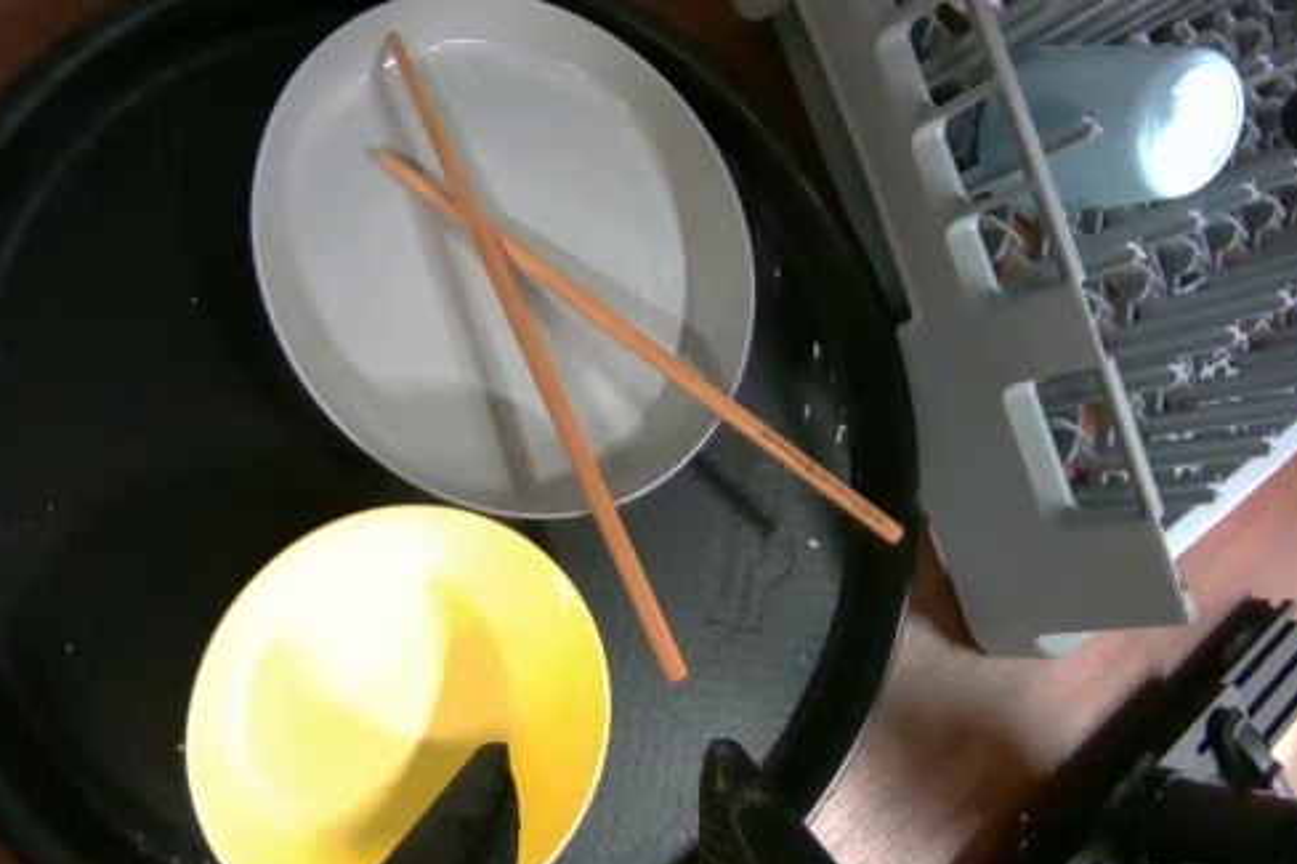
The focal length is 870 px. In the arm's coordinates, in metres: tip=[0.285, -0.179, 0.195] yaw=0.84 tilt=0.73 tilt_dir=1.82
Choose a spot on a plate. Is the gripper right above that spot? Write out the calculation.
Plate: at (405, 649)
Going straight down, the gripper lands at: (327, 660)
Error right in the picture ~ 0.026 m
Error up in the picture ~ 0.003 m
Picture right, in the arm's axes = (cos(yaw), sin(yaw)) = (cos(0.84), sin(0.84)) = (0.667, 0.745)
Picture up, in the arm's axes = (-sin(yaw), cos(yaw)) = (-0.745, 0.667)
Move = error right * picture right + error up * picture up = 0.026 * (0.667, 0.745) + 0.003 * (-0.745, 0.667) = (0.015, 0.021) m
Goal = tip + move = (0.285, -0.179) + (0.015, 0.021) = (0.300, -0.158) m
Distance to move = sqrt(0.015**2 + 0.021**2) = 0.026 m
Lined up (within 0.02 m)? 0.026 >= 0.02, so no
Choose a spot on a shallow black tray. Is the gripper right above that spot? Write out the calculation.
Shallow black tray: at (102, 453)
Going straight down, the gripper lands at: (327, 660)
Error right in the picture ~ -0.067 m
Error up in the picture ~ 0.061 m
Picture right, in the arm's axes = (cos(yaw), sin(yaw)) = (cos(0.84), sin(0.84)) = (0.667, 0.745)
Picture up, in the arm's axes = (-sin(yaw), cos(yaw)) = (-0.745, 0.667)
Move = error right * picture right + error up * picture up = -0.067 * (0.667, 0.745) + 0.061 * (-0.745, 0.667) = (-0.090, -0.009) m
Goal = tip + move = (0.285, -0.179) + (-0.090, -0.009) = (0.195, -0.188) m
Distance to move = sqrt((-0.090)**2 + (-0.009)**2) = 0.090 m
Lined up (within 0.02 m)? 0.090 >= 0.02, so no
